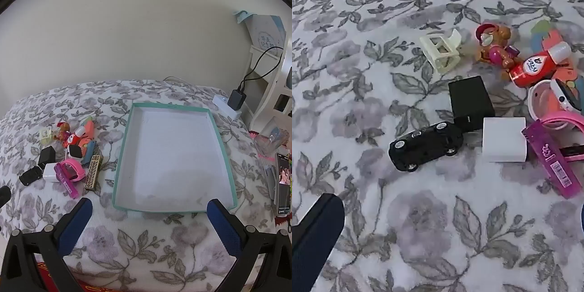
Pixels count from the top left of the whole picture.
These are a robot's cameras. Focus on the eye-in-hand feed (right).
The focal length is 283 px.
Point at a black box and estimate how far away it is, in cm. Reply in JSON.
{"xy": [471, 100], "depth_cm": 28.8}
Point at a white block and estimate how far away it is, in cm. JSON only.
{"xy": [505, 146], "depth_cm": 25.8}
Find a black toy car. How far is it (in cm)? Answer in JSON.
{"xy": [427, 145], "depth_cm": 27.2}
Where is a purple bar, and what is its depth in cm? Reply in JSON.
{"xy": [552, 162], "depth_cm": 24.5}
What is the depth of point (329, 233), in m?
0.09
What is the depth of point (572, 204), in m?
0.24
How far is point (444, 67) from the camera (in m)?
0.34
